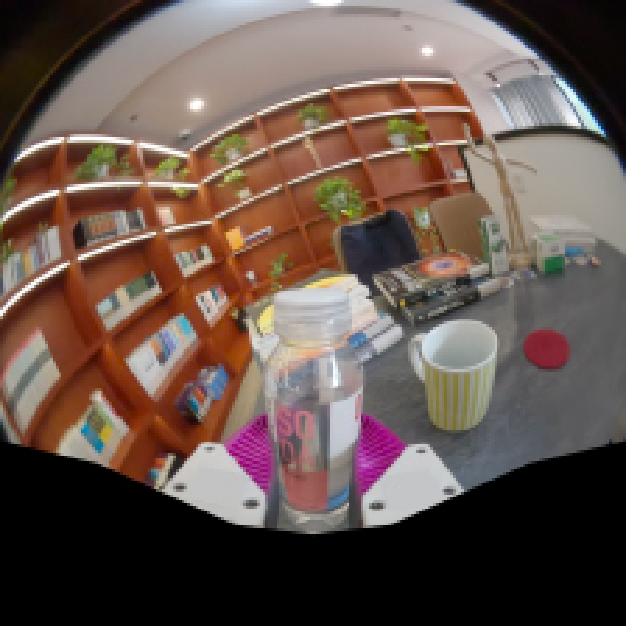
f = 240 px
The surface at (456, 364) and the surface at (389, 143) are 8.0 ft apart.
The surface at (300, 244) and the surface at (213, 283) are 3.2 ft apart.
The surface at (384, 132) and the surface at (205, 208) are 6.3 ft apart.
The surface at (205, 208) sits 6.9 ft from the camera.
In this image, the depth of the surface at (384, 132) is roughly 6.0 ft.
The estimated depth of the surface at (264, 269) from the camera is 8.3 ft.
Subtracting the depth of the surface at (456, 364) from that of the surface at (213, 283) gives 7.0 ft.
